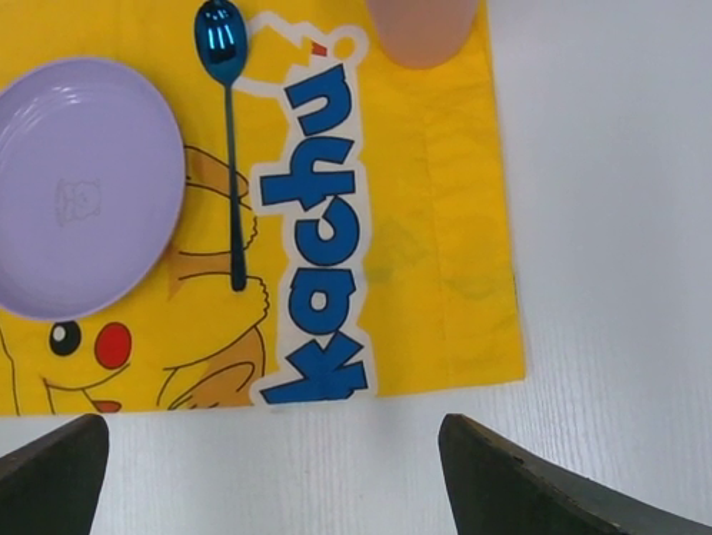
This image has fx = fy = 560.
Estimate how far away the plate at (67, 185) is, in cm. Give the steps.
Actual size ~ 19.8 cm
Edge pixels: (68, 60), (68, 319)
Size in the image = 319 - 60 = 259 px
Distance = focal length * actual size / size in the image = 560 * 19.8 / 259 = 42.8 cm
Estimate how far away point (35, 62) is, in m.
0.452
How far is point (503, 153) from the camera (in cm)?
35.8
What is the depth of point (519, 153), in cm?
35.5
